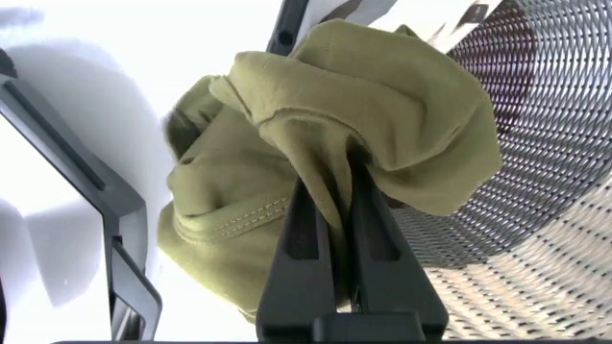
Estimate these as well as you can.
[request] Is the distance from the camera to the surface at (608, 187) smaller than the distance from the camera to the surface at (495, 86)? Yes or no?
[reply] yes
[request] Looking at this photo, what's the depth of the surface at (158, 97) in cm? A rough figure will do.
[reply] 48 centimeters
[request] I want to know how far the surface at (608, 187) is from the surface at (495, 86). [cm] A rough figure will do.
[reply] 23 centimeters
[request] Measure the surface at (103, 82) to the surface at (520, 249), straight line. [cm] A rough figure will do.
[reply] 61 centimeters
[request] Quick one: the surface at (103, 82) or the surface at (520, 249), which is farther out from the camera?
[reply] the surface at (103, 82)
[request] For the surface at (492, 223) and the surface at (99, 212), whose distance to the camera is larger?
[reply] the surface at (492, 223)
